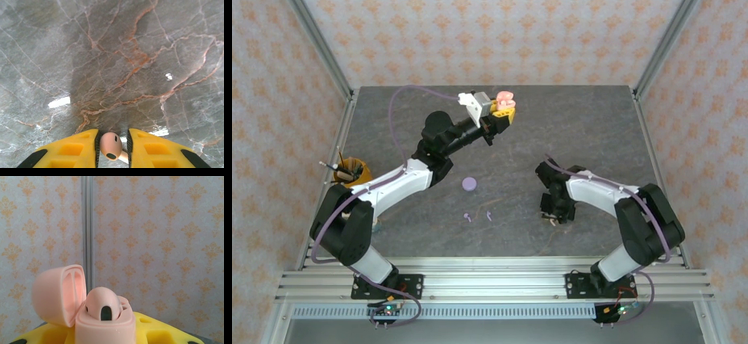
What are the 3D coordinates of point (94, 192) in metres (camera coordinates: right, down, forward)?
(-0.074, -0.283, 0.713)

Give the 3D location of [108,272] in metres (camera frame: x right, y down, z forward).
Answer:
(-0.017, 0.054, 0.779)

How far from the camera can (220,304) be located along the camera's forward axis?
1.959 ft

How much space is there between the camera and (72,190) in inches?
25.68

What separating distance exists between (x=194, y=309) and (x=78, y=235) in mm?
539

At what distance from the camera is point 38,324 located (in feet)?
1.955

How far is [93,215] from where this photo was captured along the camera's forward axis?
0.740 m

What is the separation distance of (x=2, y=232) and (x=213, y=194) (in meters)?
0.624

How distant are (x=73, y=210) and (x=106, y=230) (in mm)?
159

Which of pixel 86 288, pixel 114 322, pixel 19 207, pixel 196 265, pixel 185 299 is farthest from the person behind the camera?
pixel 86 288

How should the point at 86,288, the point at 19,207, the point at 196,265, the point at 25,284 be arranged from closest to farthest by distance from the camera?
the point at 19,207, the point at 25,284, the point at 196,265, the point at 86,288

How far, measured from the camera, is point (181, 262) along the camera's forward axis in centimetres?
62.4

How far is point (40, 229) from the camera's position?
21.84 inches

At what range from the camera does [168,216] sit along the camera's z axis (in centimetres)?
60.6

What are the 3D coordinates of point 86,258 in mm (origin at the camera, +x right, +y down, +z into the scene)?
(-117, -7, 783)

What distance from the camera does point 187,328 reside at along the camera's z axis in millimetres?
671

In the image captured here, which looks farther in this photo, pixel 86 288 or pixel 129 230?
pixel 86 288

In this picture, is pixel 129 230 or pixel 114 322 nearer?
pixel 114 322

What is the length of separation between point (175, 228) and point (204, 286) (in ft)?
0.733

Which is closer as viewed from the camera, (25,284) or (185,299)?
(25,284)

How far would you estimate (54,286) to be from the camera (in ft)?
0.188

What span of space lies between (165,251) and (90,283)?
0.378 metres

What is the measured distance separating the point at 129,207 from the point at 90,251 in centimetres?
26.2
